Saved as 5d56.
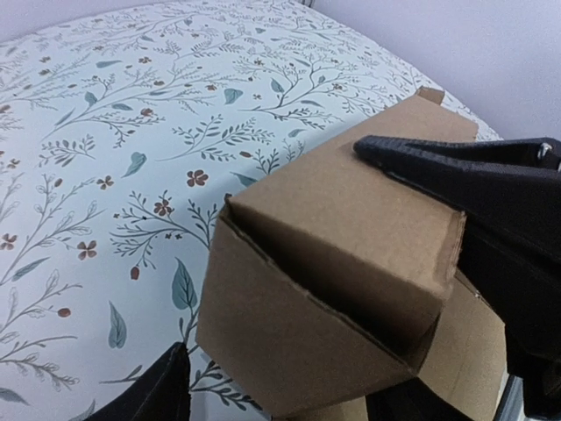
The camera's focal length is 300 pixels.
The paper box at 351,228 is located 63 millimeters from the end effector's fingertips.
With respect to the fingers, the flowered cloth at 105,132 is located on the left.
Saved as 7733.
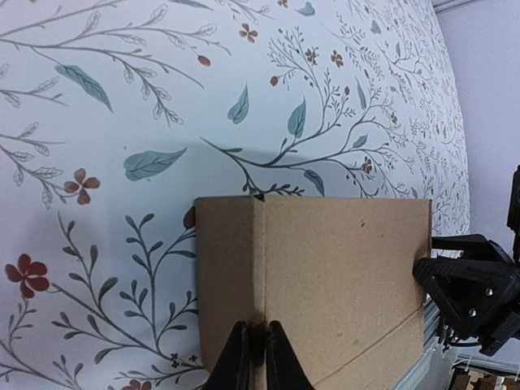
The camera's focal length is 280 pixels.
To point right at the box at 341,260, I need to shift 38 millimeters right and 7 millimeters up.
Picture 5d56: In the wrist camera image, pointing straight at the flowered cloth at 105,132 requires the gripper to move up.
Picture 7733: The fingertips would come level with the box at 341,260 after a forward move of 34 millimeters.
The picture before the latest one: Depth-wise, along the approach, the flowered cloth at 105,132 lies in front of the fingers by 163 millimeters.
